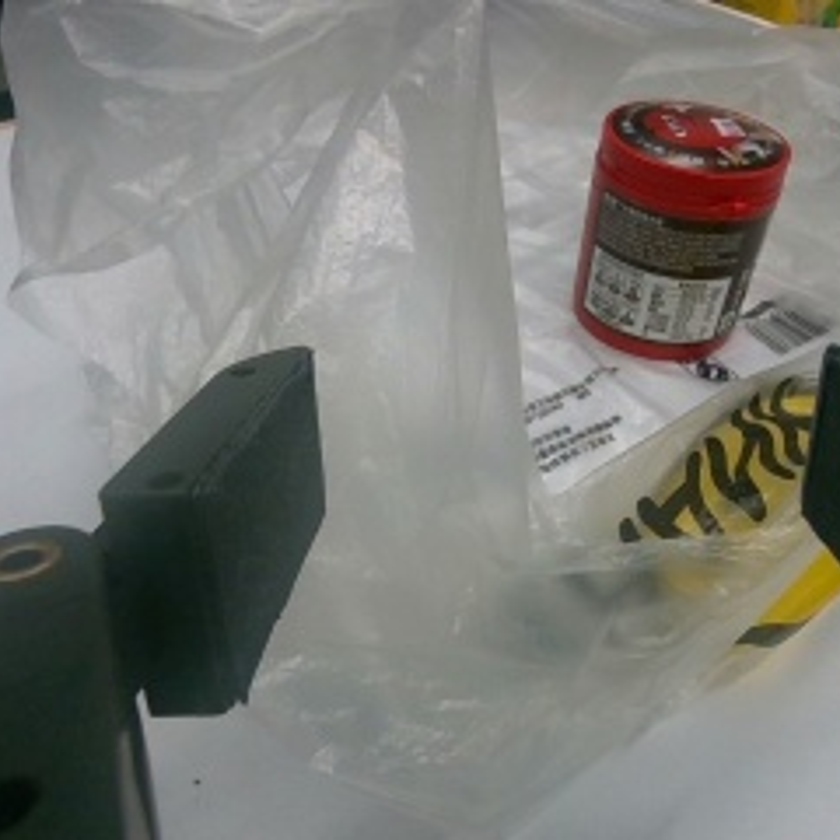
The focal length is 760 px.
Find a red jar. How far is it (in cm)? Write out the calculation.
Position in the image: (680, 225)
Endpoints: (643, 355), (705, 107)
Size in pixels = √((705 − 643)² + (355 − 107)²) = 256 px
Real size ≈ 8.8 cm
Distance from the camera = focal length × real size / size in pixels = 760 × 8.8 / 256 = 26.1 cm
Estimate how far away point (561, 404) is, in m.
0.26
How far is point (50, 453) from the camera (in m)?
0.23
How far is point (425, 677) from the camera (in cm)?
17.1
